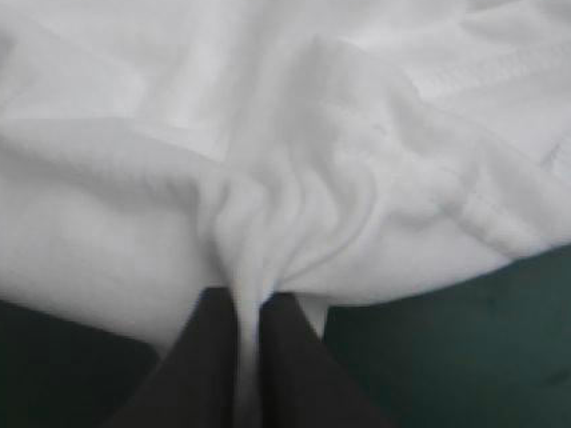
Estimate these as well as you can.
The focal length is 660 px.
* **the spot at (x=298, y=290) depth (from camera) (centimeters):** 13.5
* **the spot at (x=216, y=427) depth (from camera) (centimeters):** 7.7
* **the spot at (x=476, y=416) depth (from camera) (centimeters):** 16.4
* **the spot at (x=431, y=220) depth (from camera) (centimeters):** 14.9
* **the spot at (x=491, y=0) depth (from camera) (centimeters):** 16.5
